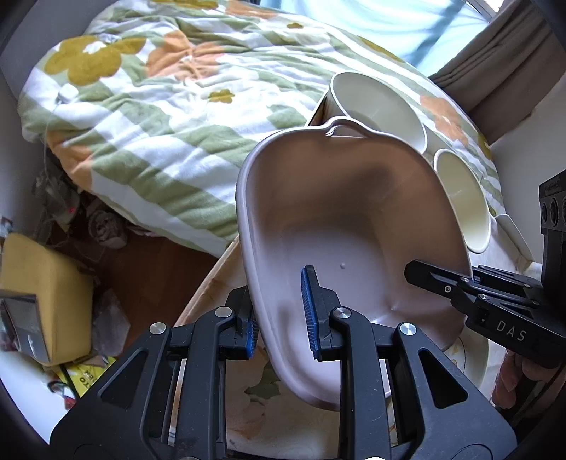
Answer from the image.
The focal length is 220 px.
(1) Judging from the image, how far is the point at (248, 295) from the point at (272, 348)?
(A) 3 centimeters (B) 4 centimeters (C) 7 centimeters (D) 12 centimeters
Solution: A
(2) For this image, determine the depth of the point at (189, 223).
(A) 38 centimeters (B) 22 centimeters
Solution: A
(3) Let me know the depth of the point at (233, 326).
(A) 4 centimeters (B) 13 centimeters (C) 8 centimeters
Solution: C
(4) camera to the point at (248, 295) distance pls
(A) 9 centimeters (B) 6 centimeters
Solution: A
